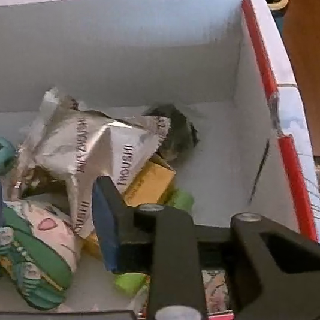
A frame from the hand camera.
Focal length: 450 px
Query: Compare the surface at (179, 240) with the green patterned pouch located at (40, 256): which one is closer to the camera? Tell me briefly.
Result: The surface at (179, 240), by the look of it.
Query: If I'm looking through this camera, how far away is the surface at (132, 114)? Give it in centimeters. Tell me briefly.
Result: Looks like 36.9 centimetres.
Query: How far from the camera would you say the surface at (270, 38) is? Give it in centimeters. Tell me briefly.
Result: Around 42.5 centimetres.
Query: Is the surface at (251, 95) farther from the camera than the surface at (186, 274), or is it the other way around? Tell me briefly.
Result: The surface at (251, 95), it's more distant.
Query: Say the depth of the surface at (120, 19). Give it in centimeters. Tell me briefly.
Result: 30.7 centimetres, roughly.
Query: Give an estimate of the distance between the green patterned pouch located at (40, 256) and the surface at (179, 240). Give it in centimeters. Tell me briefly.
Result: I'd say 19.5 centimetres.
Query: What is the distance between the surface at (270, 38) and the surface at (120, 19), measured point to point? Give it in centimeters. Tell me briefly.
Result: 18.3 centimetres or so.
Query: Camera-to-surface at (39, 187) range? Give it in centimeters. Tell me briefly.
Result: Estimated at 29.1 centimetres.
